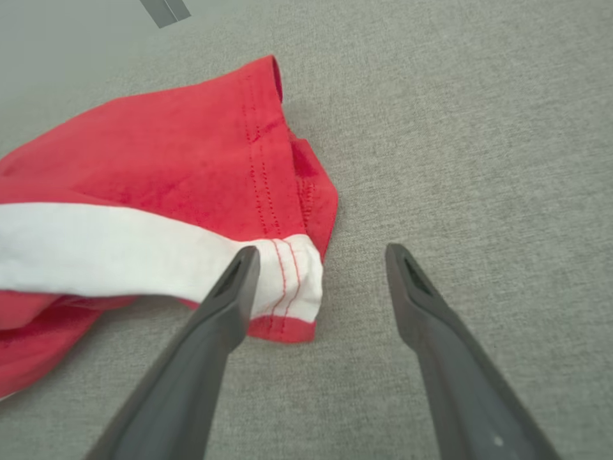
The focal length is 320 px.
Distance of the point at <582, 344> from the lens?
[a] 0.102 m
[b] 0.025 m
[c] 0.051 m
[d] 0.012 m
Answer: a
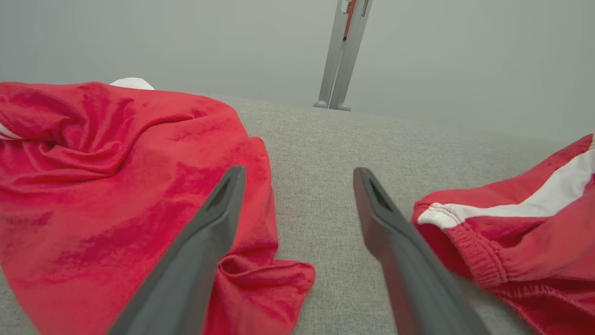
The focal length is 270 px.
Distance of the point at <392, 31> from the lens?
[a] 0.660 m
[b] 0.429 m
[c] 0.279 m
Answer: a
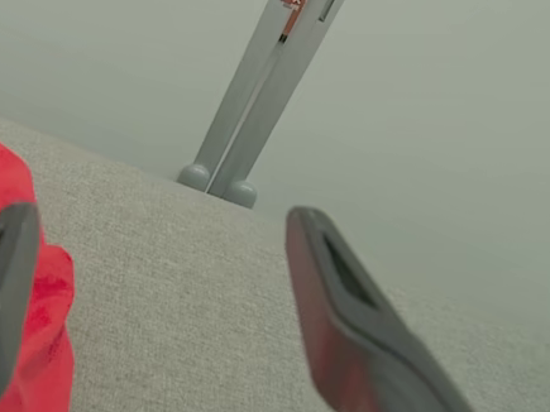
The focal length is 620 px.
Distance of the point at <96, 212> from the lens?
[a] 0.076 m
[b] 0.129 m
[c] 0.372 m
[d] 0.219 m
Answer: c
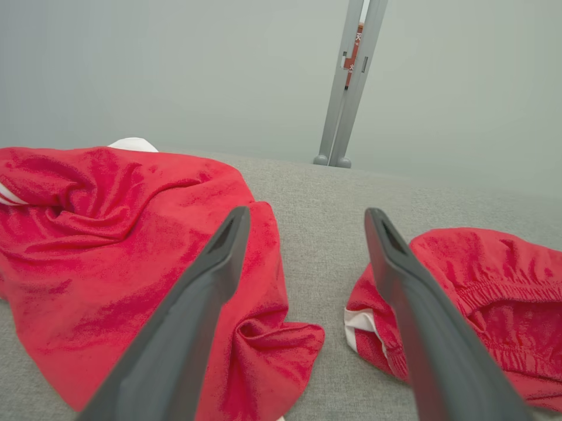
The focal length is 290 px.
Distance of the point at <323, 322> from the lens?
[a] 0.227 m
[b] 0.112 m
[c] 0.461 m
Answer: a
